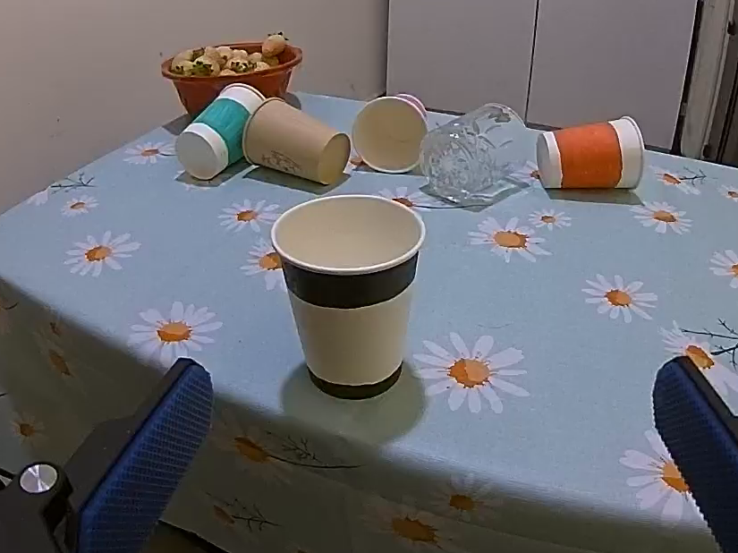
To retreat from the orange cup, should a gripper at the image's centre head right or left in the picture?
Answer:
Left.
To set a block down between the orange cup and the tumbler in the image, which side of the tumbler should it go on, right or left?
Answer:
Right.
